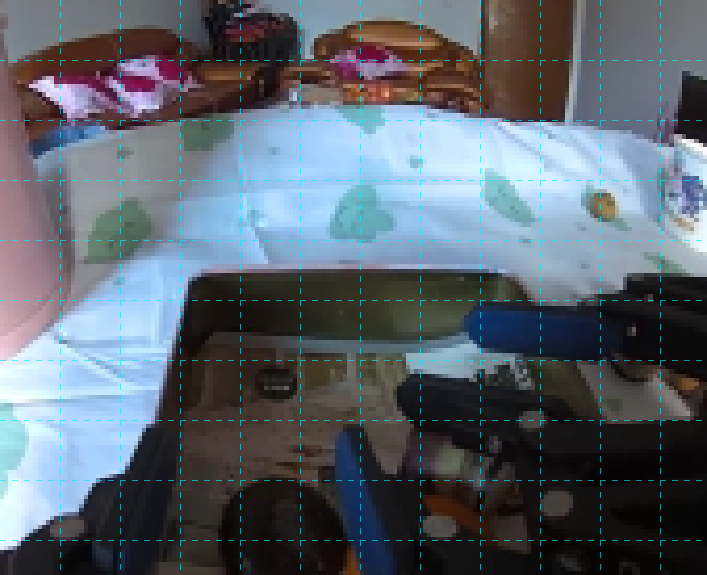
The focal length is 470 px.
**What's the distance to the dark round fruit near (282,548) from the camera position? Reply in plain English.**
From the lens, the dark round fruit near (282,548) is about 11.5 cm away.

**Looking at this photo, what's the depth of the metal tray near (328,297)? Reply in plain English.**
The camera is separated from the metal tray near (328,297) by 21.0 cm.

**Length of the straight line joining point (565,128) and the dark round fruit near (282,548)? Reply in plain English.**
Measured in 3D, the distance from point (565,128) to the dark round fruit near (282,548) is 50.0 cm.

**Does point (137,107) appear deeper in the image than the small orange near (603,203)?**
Yes

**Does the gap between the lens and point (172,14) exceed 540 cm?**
No

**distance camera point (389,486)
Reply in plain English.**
The camera is separated from point (389,486) by 9.0 cm.

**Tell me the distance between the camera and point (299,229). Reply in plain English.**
Judging by eye, point (299,229) is 32.7 cm from the camera.

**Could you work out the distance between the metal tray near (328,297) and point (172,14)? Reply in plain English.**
The direct distance between the metal tray near (328,297) and point (172,14) works out to 421.1 cm.

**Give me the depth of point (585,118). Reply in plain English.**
The distance between the lens and point (585,118) is 357.9 cm.

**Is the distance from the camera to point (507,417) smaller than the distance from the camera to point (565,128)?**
Yes

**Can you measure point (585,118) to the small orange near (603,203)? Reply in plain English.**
Straight-line distance, point (585,118) to the small orange near (603,203): 393.2 cm.

